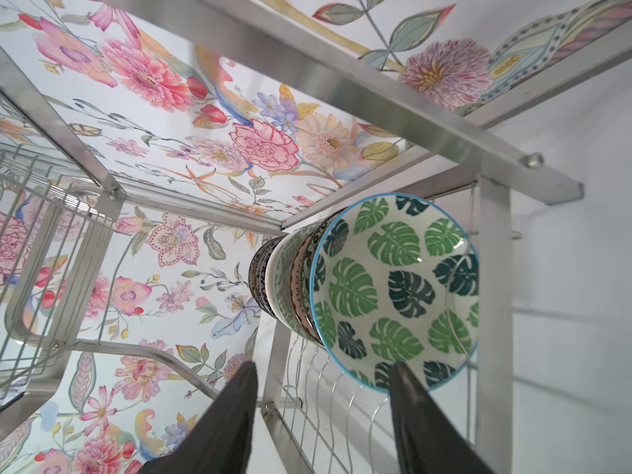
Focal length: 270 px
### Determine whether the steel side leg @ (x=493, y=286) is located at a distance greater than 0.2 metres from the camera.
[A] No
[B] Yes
[A] No

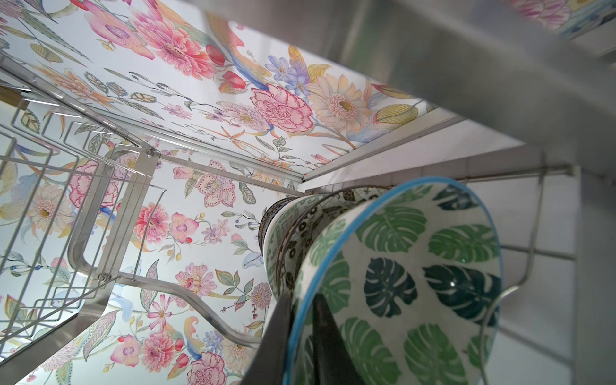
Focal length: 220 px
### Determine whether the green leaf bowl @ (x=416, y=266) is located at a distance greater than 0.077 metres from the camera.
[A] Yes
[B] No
[A] Yes

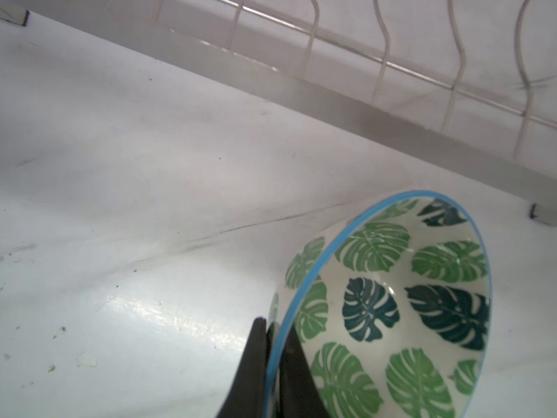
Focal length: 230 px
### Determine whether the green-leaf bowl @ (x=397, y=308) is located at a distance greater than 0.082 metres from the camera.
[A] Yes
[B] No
[A] Yes

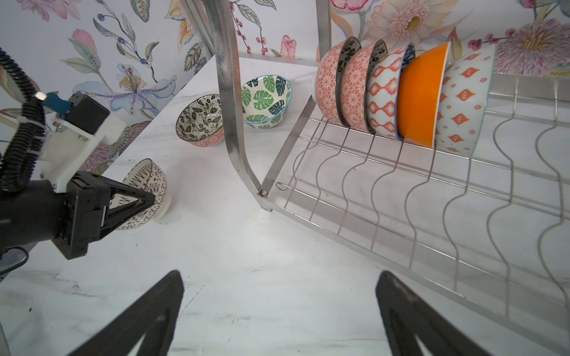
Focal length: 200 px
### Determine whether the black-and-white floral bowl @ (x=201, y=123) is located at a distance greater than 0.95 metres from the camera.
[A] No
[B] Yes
[A] No

